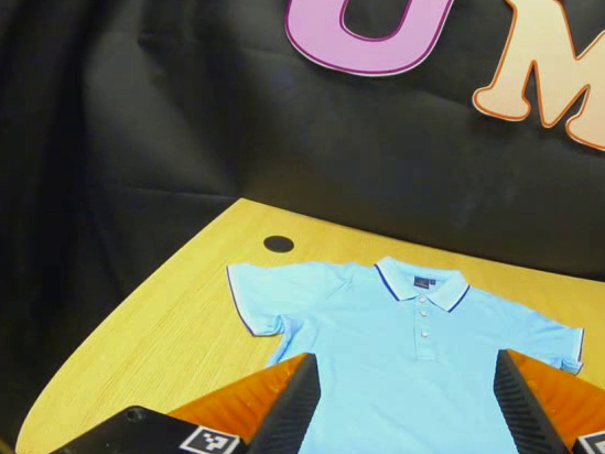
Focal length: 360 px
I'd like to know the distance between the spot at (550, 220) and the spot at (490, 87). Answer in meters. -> I'd say 0.325 meters.
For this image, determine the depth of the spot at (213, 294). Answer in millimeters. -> Depth: 461 millimeters.
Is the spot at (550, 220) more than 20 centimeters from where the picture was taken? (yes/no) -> yes
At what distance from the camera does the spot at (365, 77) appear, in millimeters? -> It's about 543 millimeters away.
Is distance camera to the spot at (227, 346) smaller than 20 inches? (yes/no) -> yes
